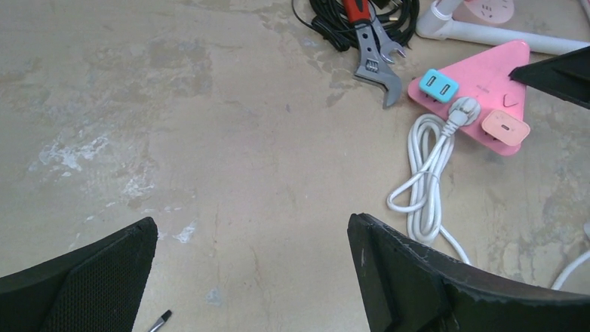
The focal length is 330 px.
**Someone facing the camera is told to glance toward the pink power strip. With 12 o'clock straight ahead, should they glance nearer 9 o'clock or 3 o'clock?
A) 9 o'clock
B) 3 o'clock**
A)

**The teal cube charger lands on which side, right or left, if the image is flipped top-to-bottom?
A) right
B) left**
A)

